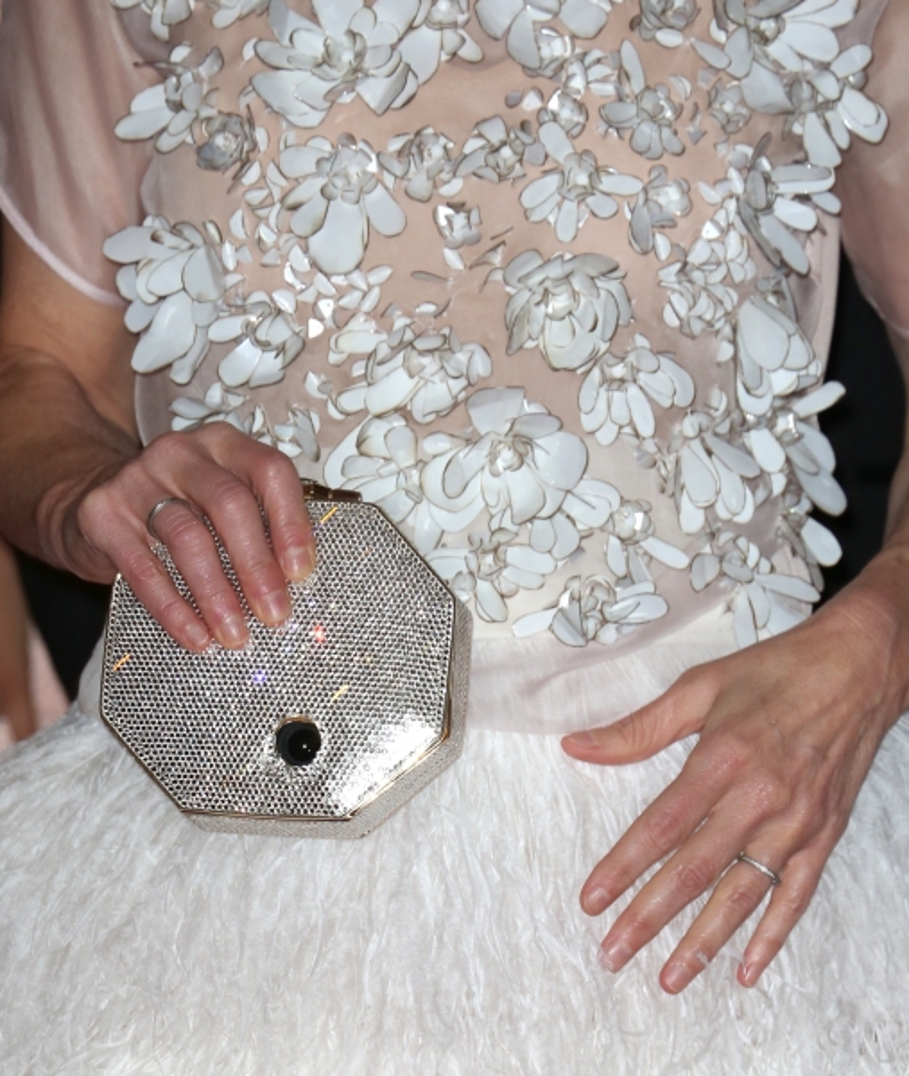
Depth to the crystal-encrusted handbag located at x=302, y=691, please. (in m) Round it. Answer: About 0.79 m.
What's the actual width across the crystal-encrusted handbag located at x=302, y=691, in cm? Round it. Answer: About 14 cm.
